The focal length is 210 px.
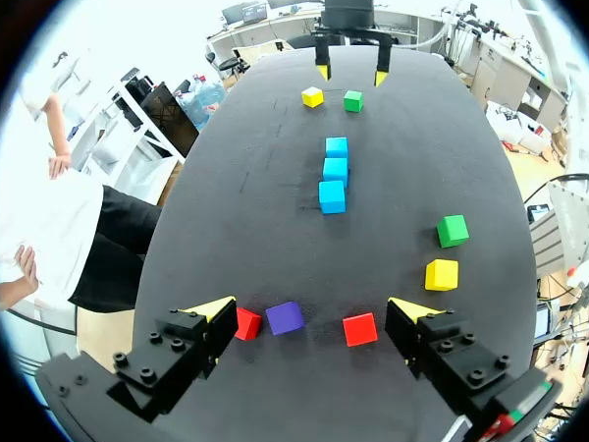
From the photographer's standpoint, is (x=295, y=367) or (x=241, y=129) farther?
(x=241, y=129)

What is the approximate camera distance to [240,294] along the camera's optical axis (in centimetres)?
24.9

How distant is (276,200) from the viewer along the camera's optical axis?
0.30 m

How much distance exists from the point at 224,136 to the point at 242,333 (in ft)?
1.25

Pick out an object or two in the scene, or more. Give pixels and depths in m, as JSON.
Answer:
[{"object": "purple cube", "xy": [285, 318], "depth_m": 0.197}, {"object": "red cube", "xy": [359, 328], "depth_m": 0.176}]

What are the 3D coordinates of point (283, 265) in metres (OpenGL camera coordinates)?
(-0.014, -0.055, -0.253)

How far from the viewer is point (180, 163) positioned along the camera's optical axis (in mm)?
1633

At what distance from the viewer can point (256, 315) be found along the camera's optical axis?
0.740 ft

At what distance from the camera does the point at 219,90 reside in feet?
5.49

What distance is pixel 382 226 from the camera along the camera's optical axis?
242mm

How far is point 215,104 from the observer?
5.737ft

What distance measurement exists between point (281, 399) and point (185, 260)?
24.3cm

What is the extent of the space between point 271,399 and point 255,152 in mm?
380

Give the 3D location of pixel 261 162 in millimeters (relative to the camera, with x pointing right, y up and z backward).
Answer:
(-56, 99, -337)

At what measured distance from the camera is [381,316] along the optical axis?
0.651 ft

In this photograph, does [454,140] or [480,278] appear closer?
[480,278]

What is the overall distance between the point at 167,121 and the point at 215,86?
0.62 metres
